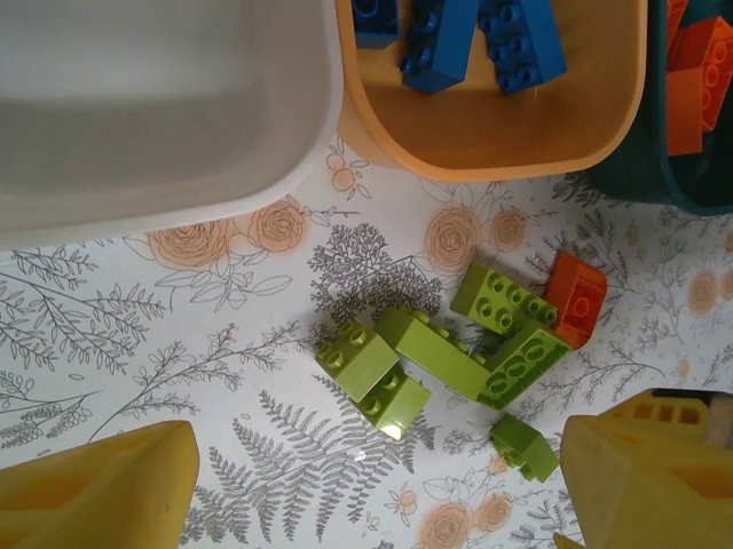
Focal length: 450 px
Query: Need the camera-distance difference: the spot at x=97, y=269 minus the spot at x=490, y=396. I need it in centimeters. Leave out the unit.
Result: -9.1
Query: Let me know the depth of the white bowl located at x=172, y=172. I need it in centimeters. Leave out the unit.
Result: 20.3
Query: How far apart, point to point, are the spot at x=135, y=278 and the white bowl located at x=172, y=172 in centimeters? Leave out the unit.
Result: 5.2
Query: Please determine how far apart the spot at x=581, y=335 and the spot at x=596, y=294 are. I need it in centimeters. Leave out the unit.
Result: 2.9
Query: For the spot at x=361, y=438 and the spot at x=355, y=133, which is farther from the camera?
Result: spot at x=361, y=438
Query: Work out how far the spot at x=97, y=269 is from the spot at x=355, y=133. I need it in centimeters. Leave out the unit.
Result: 13.1
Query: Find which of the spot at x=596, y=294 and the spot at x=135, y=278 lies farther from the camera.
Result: spot at x=596, y=294
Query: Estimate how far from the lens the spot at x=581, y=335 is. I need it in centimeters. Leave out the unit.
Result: 29.3
